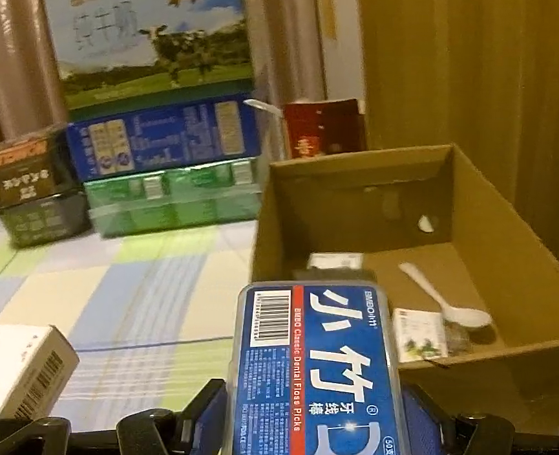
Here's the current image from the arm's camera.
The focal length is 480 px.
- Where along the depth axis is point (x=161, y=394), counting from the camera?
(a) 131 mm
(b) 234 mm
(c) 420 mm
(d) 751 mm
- (c)
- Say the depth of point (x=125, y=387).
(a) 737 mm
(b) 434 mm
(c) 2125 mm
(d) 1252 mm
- (b)
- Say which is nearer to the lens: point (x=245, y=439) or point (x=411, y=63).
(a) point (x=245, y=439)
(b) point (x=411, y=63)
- (a)
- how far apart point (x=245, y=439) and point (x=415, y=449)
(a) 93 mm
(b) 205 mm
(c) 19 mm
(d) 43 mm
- (d)
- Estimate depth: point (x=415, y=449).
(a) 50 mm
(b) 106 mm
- (b)
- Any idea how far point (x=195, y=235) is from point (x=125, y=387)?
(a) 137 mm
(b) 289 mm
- (b)
